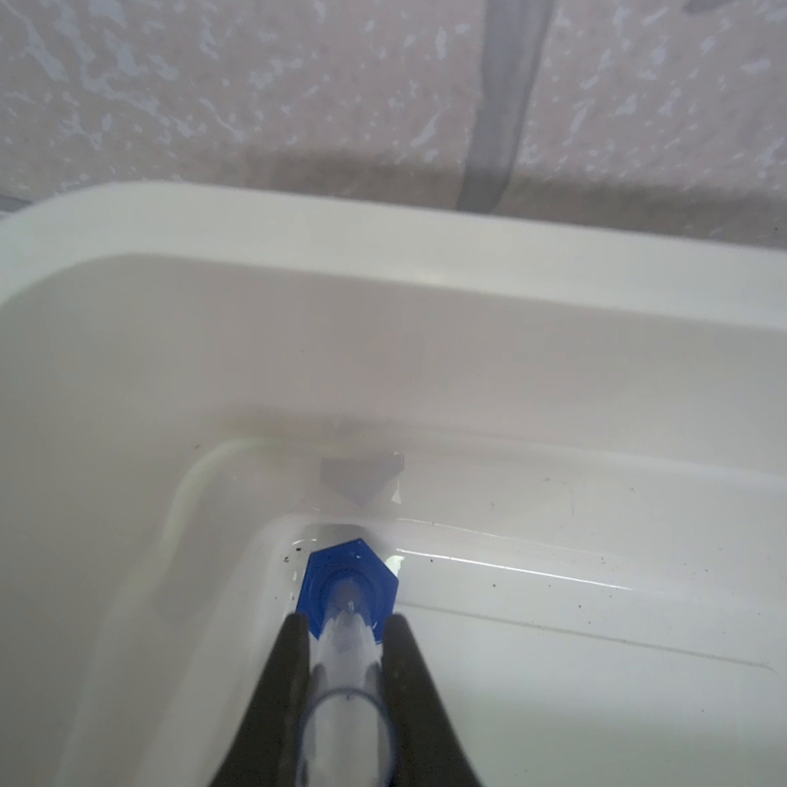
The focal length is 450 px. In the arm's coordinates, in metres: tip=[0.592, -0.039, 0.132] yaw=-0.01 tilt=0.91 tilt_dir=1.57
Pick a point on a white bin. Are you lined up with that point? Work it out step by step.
White bin: at (199, 225)
Going straight down, the gripper lands at: (347, 645)
Gap right in the image ≈ -0.021 m
Gap up in the image ≈ 0.053 m
Image right, in the arm's axes = (cos(yaw), sin(yaw)) = (cos(-0.01), sin(-0.01)) = (1.000, -0.010)
Image up, in the arm's axes = (-sin(yaw), cos(yaw)) = (0.010, 1.000)
Move = gap right · image right + gap up · image up = -0.021 · (1.000, -0.010) + 0.053 · (0.010, 1.000) = (-0.020, 0.053) m
Target = tip + move = (0.592, -0.039) + (-0.020, 0.053) = (0.572, 0.014) m
Distance to move = √((-0.020)² + 0.053²) = 0.057 m
Lined up (within 0.02 m)? 0.057 ≥ 0.02, so no
